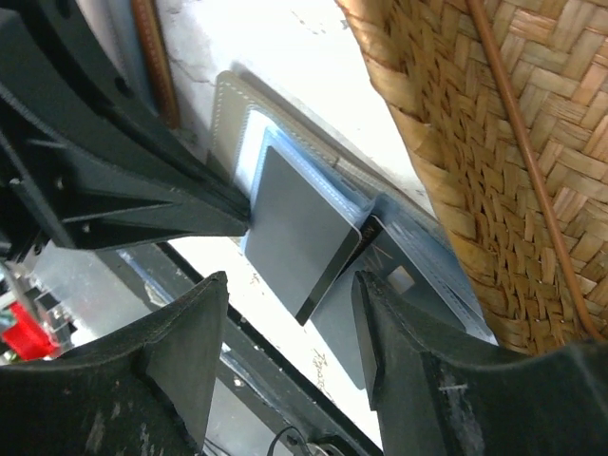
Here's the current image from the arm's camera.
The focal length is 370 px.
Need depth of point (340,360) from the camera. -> 226 mm
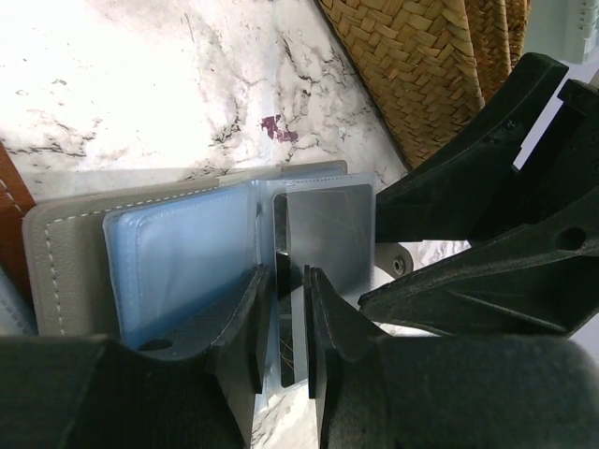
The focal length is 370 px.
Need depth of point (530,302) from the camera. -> 148 mm
